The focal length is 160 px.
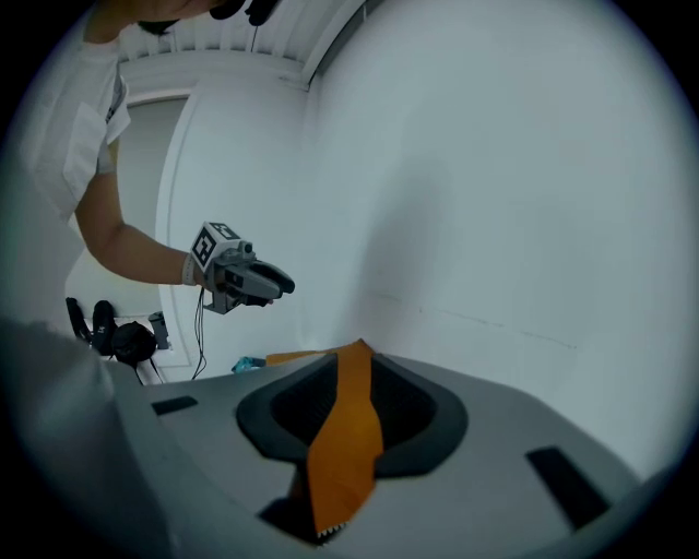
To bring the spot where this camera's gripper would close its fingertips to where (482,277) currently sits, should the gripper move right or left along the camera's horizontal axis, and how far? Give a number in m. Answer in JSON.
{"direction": "right", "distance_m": 0.250}

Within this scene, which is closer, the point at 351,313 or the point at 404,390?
the point at 404,390

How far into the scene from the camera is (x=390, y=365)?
90 millimetres

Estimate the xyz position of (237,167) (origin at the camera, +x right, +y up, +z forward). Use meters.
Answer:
(-0.803, 0.745, 0.876)

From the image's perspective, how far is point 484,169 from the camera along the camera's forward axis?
240mm

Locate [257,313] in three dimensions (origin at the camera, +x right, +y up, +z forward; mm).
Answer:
(-672, -263, 1034)

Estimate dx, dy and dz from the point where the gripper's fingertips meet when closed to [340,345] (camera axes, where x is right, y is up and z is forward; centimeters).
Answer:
(-6.1, -28.1, 65.1)

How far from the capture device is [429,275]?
37.1 centimetres

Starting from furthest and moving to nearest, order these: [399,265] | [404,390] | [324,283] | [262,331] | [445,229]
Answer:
[262,331] > [324,283] > [399,265] > [445,229] > [404,390]

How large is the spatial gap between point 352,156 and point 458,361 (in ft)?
2.596

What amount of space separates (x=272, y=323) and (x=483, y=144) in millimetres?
1351

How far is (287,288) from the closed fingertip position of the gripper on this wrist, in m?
0.234

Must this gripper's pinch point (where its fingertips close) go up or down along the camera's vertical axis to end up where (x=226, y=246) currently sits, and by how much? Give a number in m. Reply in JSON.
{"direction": "up", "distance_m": 0.104}

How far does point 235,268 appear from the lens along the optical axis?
0.237 m

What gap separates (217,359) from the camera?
2.937 ft

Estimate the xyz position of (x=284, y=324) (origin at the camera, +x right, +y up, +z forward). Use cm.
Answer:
(-51.3, -35.9, 113.5)

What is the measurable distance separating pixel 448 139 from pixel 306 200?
3.105ft

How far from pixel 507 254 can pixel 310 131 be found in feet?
4.645

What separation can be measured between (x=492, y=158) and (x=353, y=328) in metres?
0.673

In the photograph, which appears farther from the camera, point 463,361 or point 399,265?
point 399,265

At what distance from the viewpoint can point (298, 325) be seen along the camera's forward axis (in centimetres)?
119.1

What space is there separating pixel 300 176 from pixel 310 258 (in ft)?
2.092

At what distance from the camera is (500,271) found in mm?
240

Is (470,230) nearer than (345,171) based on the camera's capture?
Yes

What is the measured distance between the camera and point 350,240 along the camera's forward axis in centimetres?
64.9

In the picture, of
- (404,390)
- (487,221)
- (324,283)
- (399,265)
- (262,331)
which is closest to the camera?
(404,390)

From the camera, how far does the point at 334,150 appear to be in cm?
72.9
